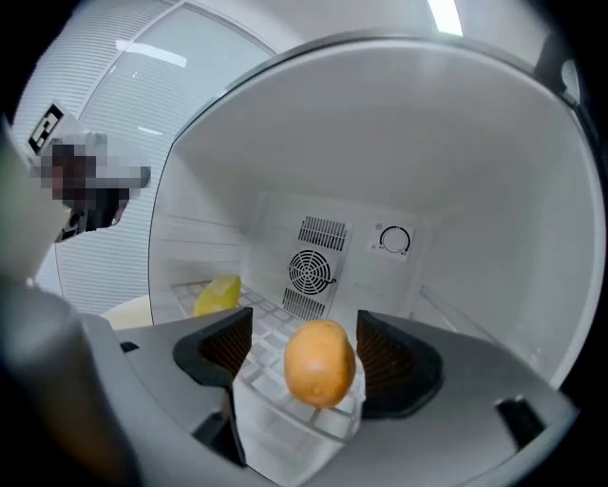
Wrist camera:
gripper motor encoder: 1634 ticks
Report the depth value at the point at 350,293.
Around 22.8 centimeters.
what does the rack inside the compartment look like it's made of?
it looks like white coated wire, probably metal.
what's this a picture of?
it's a wrist camera view of a gripper with a round orange fruit at its fingertips inside a white fridge-like compartment.
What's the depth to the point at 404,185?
Around 12.2 centimeters.
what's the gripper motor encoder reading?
1634 ticks
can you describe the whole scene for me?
a gripper is reaching into a white, fridge-like compartment with a round orange fruit between its two dark fingertips. there's a wire rack below with something yellow on it, and a vent and a round fan grille on the back wall. outside on the left there's a pale panel and a pixelated patch.
